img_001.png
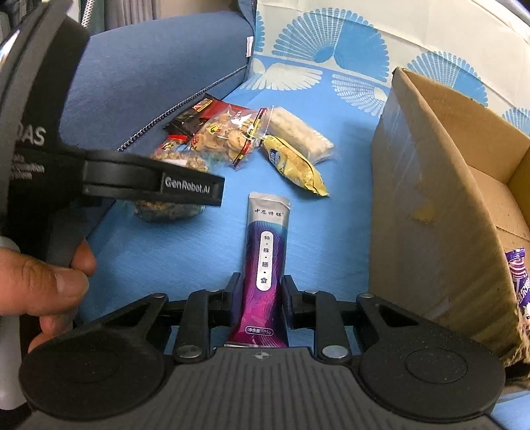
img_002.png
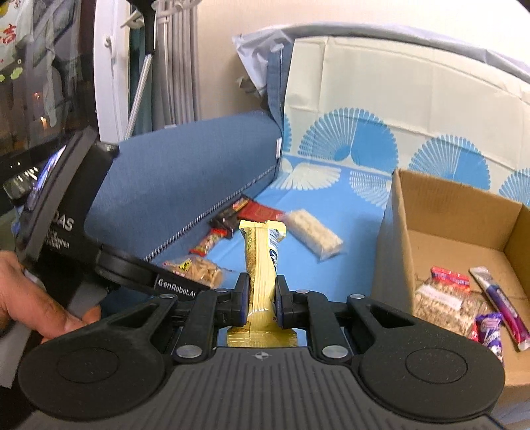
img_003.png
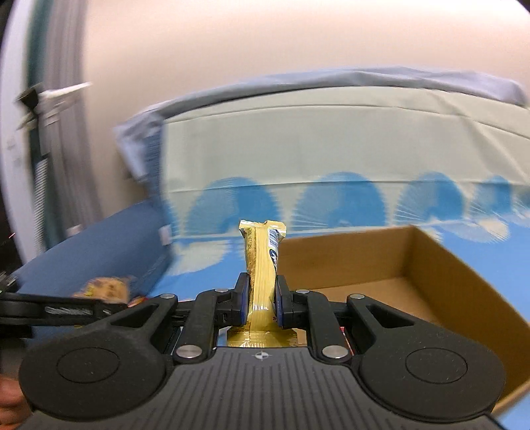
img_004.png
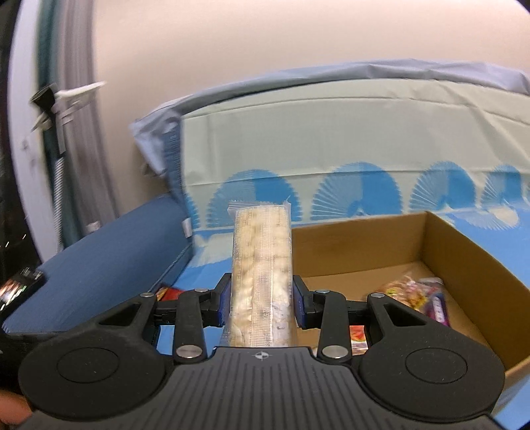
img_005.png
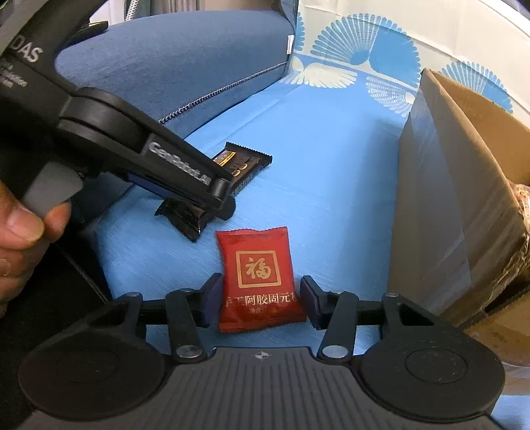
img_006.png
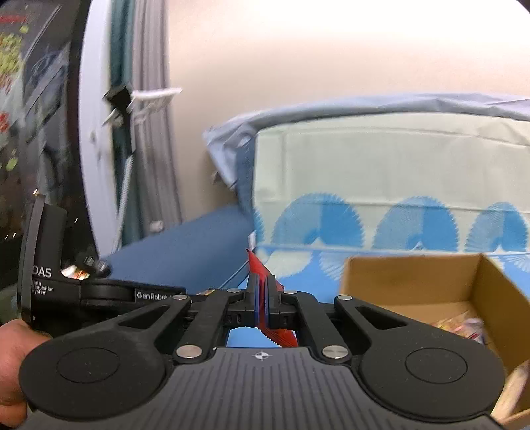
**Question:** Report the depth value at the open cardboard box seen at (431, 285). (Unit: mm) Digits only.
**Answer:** 372

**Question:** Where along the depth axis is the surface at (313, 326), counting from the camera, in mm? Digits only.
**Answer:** 70

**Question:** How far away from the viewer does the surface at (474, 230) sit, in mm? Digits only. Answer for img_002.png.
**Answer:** 316

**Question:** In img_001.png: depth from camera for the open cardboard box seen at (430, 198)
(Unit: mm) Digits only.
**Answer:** 113

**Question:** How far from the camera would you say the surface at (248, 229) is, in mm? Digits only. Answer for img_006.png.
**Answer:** 726

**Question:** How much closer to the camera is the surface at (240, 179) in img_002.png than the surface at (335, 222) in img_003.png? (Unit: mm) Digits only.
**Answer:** 166

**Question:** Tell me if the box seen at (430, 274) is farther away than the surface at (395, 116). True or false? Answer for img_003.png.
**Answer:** false

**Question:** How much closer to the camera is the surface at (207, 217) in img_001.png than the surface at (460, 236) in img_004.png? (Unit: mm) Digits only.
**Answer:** 47

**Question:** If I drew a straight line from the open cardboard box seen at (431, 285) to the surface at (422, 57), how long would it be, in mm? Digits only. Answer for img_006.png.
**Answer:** 797

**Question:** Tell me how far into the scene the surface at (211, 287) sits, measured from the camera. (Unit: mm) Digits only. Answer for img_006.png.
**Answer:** 526

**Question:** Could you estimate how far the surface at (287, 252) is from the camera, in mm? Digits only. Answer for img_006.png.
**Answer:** 746

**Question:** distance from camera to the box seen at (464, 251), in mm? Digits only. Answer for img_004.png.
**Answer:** 267

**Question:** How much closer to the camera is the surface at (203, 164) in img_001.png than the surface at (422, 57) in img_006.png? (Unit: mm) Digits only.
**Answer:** 383

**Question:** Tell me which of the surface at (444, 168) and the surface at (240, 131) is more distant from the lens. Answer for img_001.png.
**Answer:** surface at (240, 131)

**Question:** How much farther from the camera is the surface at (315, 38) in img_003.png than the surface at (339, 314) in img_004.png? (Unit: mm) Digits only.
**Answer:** 603

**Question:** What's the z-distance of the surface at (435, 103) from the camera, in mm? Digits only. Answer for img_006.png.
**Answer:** 560

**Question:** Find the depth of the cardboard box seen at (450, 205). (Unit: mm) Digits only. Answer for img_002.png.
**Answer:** 324

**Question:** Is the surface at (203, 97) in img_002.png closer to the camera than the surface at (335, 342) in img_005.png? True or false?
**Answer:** false

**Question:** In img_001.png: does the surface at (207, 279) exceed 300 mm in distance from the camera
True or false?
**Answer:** false

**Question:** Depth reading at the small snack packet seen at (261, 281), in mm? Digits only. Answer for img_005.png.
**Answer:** 134

